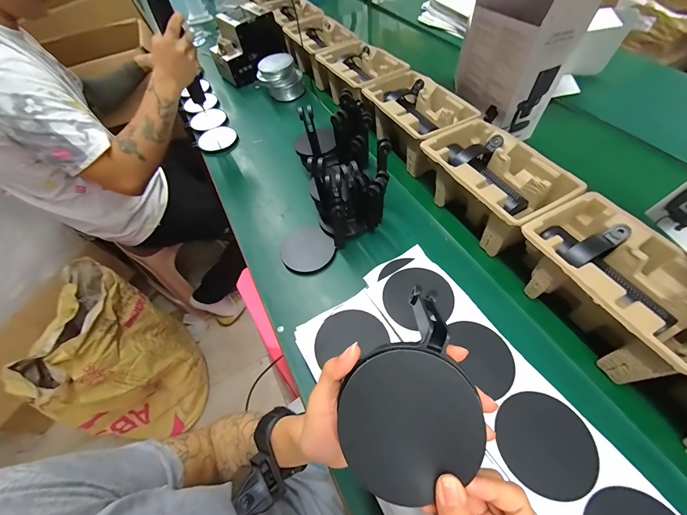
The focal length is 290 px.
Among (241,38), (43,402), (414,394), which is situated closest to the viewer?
(414,394)

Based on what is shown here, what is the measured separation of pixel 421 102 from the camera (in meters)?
0.612

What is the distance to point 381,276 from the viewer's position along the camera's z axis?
43.2 cm

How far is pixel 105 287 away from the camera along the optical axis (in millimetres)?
782

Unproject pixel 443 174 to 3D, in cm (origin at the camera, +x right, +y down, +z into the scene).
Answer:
(17.5, -14.6, 50.8)

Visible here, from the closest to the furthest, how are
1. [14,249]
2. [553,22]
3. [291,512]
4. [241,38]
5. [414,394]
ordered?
[414,394] < [291,512] < [553,22] < [241,38] < [14,249]

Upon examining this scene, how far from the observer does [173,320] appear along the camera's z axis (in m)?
1.083

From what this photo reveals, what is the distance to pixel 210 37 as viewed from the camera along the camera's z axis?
3.612 ft

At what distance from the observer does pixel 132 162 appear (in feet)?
2.024

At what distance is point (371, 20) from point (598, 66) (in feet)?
2.938

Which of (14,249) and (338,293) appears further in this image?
(14,249)

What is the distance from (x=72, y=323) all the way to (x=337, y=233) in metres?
0.803

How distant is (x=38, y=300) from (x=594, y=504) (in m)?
1.470

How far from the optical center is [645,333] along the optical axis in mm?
316

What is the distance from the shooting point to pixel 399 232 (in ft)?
1.782

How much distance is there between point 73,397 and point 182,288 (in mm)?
459

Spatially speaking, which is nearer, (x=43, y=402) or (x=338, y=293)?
(x=338, y=293)

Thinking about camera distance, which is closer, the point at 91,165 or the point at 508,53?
the point at 508,53

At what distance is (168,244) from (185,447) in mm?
819

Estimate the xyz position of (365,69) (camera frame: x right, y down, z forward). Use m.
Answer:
(0.057, -0.482, 0.744)

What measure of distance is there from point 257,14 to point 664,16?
158.2 cm

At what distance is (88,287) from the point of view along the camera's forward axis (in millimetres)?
853

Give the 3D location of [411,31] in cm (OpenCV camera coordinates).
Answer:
(30.0, -98.4, 126.8)
